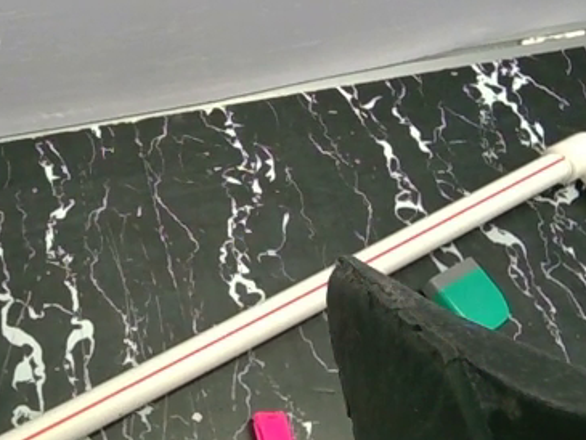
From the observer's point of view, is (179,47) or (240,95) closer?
(179,47)

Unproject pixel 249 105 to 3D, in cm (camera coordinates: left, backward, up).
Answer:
(4.0, -61.5, 10.1)

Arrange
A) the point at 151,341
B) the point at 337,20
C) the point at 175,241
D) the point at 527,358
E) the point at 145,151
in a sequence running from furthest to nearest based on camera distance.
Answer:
the point at 337,20 > the point at 145,151 > the point at 175,241 > the point at 151,341 > the point at 527,358

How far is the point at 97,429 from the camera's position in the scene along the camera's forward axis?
17.62 inches

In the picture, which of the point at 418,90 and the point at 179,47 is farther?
the point at 418,90

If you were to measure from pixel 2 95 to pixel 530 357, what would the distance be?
517 millimetres

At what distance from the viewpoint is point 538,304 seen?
57.6 cm

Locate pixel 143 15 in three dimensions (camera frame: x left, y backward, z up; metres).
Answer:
(0.114, -0.516, 0.157)

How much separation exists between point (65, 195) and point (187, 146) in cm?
11.1

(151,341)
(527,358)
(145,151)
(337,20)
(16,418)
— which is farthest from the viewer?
(337,20)

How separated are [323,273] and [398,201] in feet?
0.367

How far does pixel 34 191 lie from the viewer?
52.8 centimetres

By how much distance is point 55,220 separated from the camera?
0.519 meters

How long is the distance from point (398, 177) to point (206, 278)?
7.52 inches

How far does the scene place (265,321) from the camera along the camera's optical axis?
49.5 centimetres

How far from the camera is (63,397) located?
0.457 m

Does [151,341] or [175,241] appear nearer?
[151,341]

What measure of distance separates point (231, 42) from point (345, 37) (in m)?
0.111

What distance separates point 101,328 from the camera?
0.487 metres

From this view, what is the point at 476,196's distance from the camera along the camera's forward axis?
22.97 inches

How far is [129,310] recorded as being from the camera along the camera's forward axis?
1.634ft

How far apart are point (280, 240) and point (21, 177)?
213 millimetres

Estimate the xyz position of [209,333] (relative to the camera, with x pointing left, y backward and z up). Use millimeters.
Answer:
(59, -481, -78)
